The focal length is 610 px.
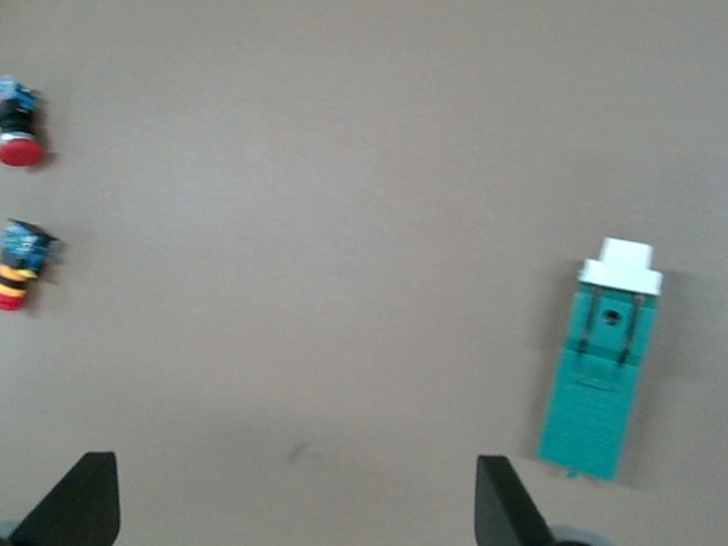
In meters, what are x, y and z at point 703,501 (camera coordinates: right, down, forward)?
(0.197, 0.132, 0.363)

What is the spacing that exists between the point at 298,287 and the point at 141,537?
0.775 ft

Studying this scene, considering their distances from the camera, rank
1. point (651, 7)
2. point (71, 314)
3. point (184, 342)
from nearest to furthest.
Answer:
point (651, 7) → point (184, 342) → point (71, 314)

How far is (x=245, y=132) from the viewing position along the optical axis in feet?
1.588

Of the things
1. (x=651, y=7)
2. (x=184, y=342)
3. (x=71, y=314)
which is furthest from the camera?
(x=71, y=314)

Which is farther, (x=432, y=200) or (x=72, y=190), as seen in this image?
(x=72, y=190)

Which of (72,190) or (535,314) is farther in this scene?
(72,190)

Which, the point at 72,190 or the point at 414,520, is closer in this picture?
the point at 414,520

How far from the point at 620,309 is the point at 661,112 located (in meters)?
0.140

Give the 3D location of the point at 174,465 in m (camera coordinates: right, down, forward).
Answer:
(-0.149, 0.151, 0.473)

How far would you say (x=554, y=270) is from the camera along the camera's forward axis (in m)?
0.402

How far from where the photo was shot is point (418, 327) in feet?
1.396

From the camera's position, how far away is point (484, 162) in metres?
0.423

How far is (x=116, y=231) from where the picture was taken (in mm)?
513

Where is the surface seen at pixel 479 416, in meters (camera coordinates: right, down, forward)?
(0.076, 0.094, 0.407)

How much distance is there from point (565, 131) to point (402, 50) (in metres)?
0.134

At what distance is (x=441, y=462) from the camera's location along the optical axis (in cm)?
41.1

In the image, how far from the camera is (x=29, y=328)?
1.747 ft

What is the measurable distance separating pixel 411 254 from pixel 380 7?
0.193 m

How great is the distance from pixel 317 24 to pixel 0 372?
0.417m

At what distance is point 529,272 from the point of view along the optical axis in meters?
0.406

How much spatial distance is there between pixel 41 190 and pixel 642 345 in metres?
0.508

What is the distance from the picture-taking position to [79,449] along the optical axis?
50.2 centimetres
